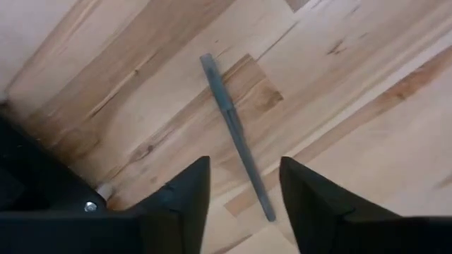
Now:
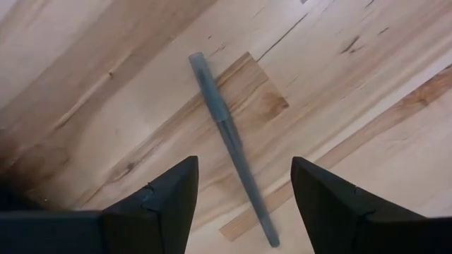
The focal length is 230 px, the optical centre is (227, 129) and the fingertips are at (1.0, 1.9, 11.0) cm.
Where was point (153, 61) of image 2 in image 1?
[171, 61]
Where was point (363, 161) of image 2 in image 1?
[348, 149]
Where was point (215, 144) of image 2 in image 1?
[221, 130]
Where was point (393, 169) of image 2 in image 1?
[375, 156]
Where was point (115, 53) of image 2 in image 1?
[140, 55]
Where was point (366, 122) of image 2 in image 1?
[350, 114]
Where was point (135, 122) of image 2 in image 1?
[154, 111]
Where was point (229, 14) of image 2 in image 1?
[233, 22]
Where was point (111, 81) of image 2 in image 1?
[136, 77]
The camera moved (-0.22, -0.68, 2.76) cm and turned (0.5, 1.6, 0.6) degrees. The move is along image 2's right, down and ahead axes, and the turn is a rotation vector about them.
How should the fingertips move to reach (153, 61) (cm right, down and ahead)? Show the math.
In image 1: (171, 61)
Lens distortion: small, but the point shifts too little to triangulate reliably
Estimated depth: about 12.8 cm
Right of the camera = (x - centre x) * depth / focal length = (153 - 227) * 12.8 / 230 = -4.1 cm
Down from the camera = (y - centre y) * depth / focal length = (61 - 129) * 12.8 / 230 = -3.8 cm
From the fingertips = (right, down, depth) - fingertips = (-4.1, -3.8, 12.8) - (1.0, 1.9, 11.0) = (-5.1, -5.7, 1.8) cm
If I closed now, would that point be between the fingertips? no
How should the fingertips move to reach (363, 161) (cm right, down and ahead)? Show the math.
In image 1: (348, 149)
Lens distortion: small
Corrected for the turn = (348, 149) rotated by (-0.5, -1.6, -0.6) degrees = (340, 150)
Disparity in x = 340 - 363 = -23 px
Pixels from centre = 340 - 227 = 113 px
Depth = (focal length * move right - pixels from centre * move ahead) / disparity = (230 * (-0.22) - 113 * 2.76) / (-23) = (-50.6 - 311.88) / (-23) = -362.48 / (-23) = 15.8 cm
Right of the camera = (x - centre x) * depth / focal length = (363 - 227) * 15.8 / 230 = 9.3 cm
Down from the camera = (y - centre y) * depth / focal length = (161 - 129) * 15.8 / 230 = 2.2 cm
From the fingertips = (right, down, depth) - fingertips = (9.3, 2.2, 15.8) - (1.0, 1.9, 11.0) = (8.3, 0.3, 4.8) cm
If I closed now, would that point be between the fingertips? no
